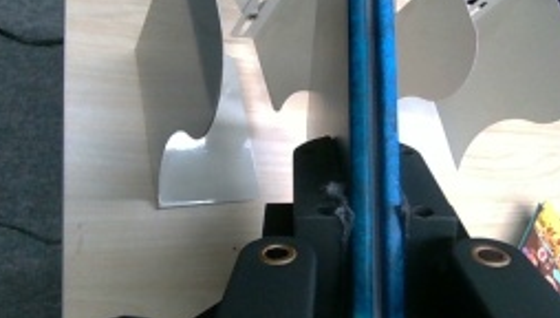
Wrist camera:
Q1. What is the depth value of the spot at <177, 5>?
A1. 288 mm

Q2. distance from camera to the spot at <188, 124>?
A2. 273 mm

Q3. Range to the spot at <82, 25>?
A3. 382 mm

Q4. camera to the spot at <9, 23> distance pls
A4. 1018 mm

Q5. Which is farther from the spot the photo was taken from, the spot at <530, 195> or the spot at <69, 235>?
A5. the spot at <530, 195>

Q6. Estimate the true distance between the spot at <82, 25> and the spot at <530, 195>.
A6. 508 mm

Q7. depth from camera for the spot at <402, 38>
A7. 426 mm

